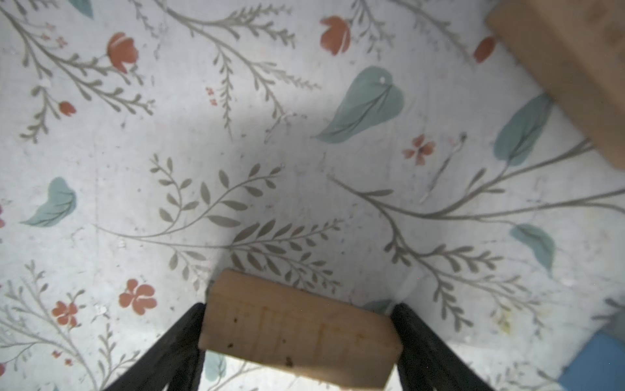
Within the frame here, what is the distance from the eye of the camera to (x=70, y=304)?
0.327 feet

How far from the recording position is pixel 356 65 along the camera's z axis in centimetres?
7.9

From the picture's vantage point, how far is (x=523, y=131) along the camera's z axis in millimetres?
81

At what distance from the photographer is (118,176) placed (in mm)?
88

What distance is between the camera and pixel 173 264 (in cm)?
9.5

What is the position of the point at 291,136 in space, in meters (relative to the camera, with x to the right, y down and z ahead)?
(-0.004, -0.019, 0.083)

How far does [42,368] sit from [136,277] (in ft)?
0.234

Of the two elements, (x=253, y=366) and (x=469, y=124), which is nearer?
(x=469, y=124)

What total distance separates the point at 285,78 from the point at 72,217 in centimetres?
10.4

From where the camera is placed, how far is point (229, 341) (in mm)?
80

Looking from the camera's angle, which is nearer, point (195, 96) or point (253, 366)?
point (195, 96)

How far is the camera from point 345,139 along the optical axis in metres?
0.083

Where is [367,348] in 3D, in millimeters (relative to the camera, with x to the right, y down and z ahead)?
(24, 53, 79)

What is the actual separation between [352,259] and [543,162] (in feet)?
0.264

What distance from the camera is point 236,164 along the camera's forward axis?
3.39 inches

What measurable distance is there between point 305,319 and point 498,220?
0.084 metres
